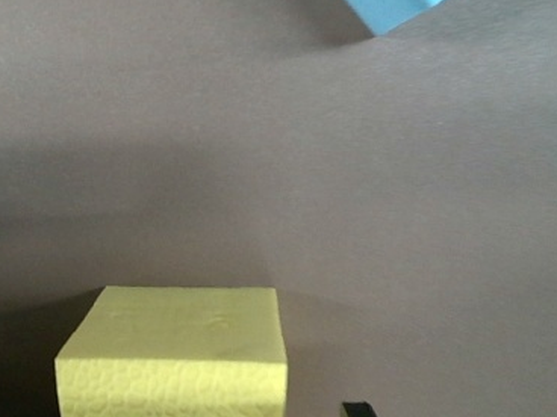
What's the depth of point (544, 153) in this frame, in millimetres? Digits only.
204
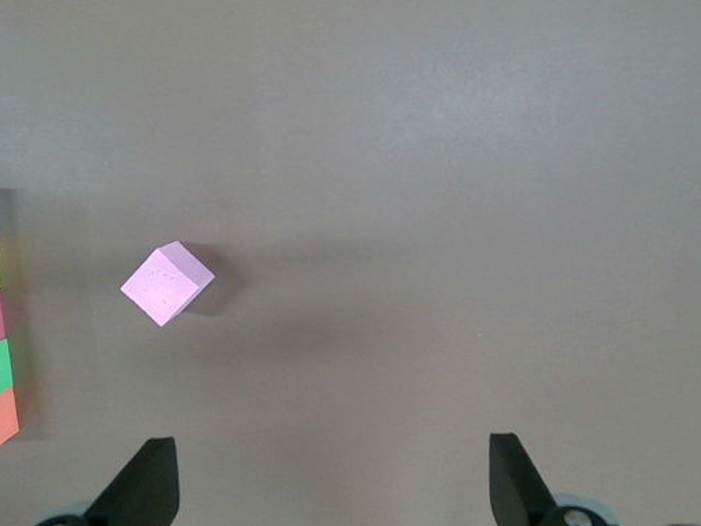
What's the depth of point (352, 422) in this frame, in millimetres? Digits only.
649
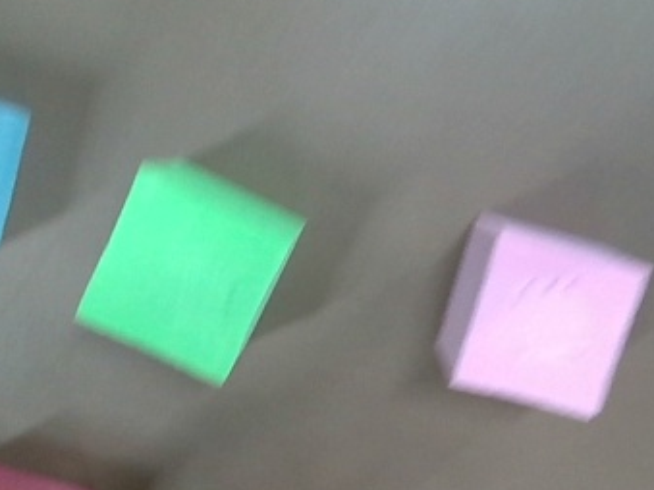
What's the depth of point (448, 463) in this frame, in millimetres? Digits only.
348
